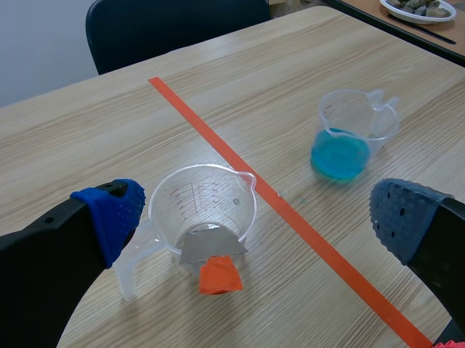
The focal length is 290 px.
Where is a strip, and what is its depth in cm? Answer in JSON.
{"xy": [412, 336], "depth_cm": 26.9}
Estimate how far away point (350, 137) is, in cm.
32.3
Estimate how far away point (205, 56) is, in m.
0.560
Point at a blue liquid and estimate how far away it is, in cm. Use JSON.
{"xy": [341, 157], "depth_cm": 35.3}
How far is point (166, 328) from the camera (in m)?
0.268
